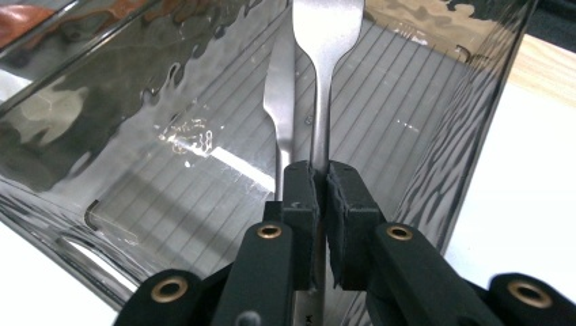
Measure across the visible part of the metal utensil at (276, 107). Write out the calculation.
Real span ≈ 2.0 cm
Edge pixels: (264, 107), (294, 107)
Span in pixels = 294 - 264 = 30 px
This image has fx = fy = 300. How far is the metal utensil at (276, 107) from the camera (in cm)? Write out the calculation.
Depth = focal length × real span / span in pixels = 300 × 2.0 / 30 = 20.0 cm
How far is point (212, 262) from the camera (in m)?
0.156
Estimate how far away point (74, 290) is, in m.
0.148
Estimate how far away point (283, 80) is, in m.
0.208
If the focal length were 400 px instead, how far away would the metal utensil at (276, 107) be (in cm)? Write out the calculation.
Depth = focal length × real span / span in pixels = 400 × 2.0 / 30 = 26.7 cm
